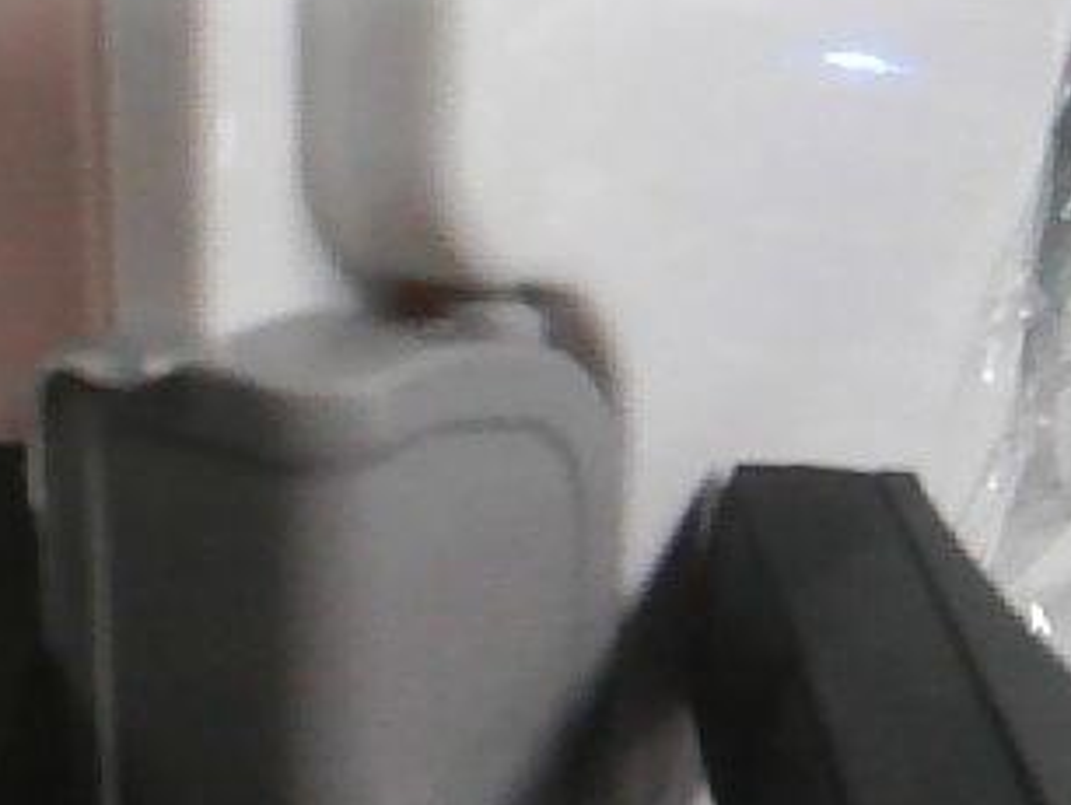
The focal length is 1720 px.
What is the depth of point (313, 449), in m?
0.08
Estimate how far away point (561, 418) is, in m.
0.10
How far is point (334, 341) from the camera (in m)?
0.09
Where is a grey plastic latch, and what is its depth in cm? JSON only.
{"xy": [330, 533], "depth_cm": 8.5}
